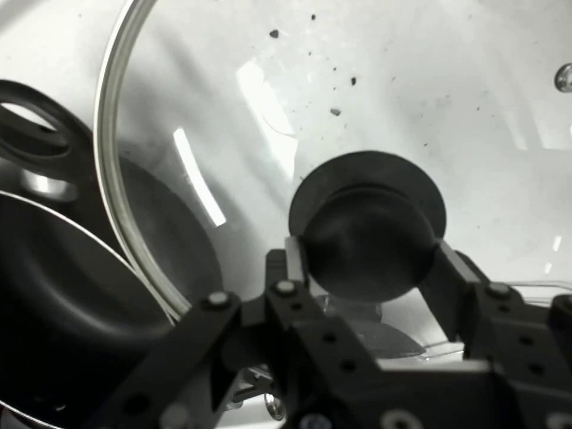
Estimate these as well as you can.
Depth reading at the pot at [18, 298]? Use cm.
42.6 cm
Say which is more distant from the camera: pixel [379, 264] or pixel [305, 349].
Pixel [379, 264]
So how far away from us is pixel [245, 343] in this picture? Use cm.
11.6 cm
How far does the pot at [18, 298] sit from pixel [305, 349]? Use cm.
42.7 cm
